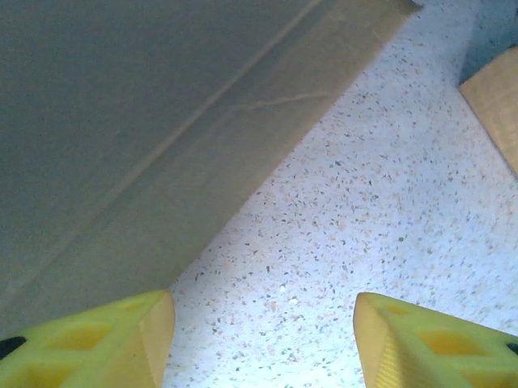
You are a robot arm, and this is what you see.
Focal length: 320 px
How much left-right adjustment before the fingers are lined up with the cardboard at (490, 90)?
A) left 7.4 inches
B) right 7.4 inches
B

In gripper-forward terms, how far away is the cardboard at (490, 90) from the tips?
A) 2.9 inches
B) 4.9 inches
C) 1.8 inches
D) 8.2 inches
D

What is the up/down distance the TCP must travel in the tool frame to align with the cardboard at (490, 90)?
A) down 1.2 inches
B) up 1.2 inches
B

